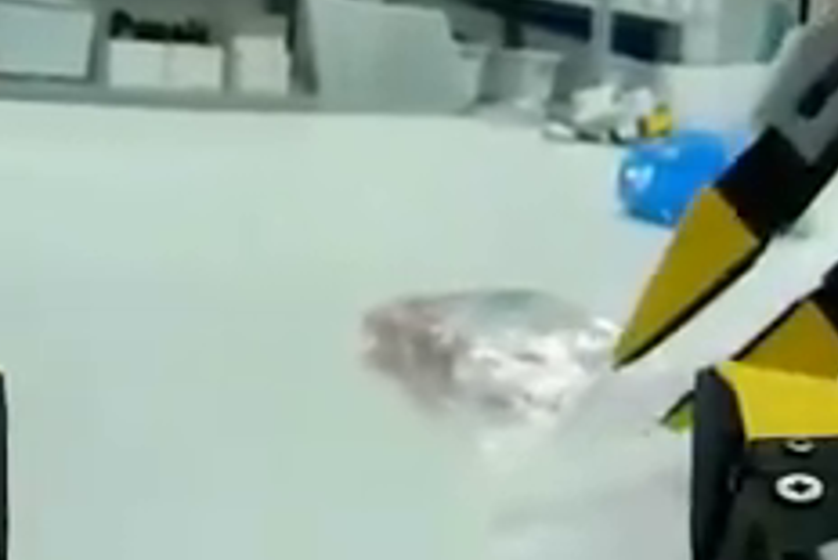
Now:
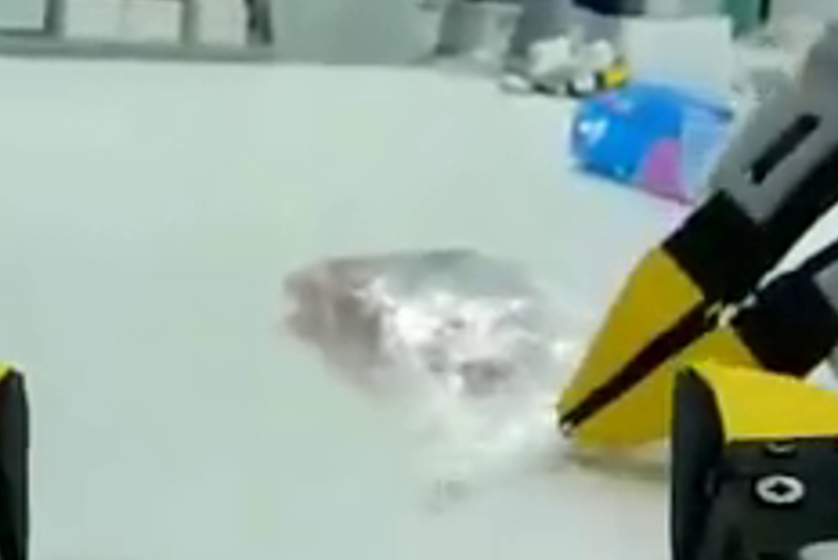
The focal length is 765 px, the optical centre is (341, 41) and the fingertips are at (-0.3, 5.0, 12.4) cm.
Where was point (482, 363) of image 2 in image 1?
[545, 395]
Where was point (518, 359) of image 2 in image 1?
[578, 392]
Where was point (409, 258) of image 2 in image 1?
[474, 297]
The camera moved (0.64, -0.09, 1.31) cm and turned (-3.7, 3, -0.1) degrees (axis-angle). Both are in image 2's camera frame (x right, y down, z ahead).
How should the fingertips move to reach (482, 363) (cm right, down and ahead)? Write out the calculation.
Same point in image 1: (545, 395)
Lens distortion: too large to triangulate
Estimated depth ≈ 20.2 cm
Right of the camera ≈ 4.0 cm
Down from the camera ≈ 9.2 cm
Offset = (right, down, depth) - fingertips = (4.0, 9.2, 20.2) - (-0.3, 5.0, 12.4) = (4.3, 4.2, 7.8) cm
Would closing now pinch that exact spot? no
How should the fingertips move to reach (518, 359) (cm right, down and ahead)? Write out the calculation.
Same point in image 1: (578, 392)
Lens distortion: too large to triangulate
Estimated depth ≈ 20.5 cm
Right of the camera ≈ 5.2 cm
Down from the camera ≈ 9.3 cm
Offset = (right, down, depth) - fingertips = (5.2, 9.3, 20.5) - (-0.3, 5.0, 12.4) = (5.5, 4.3, 8.1) cm
Would closing now pinch that exact spot? no
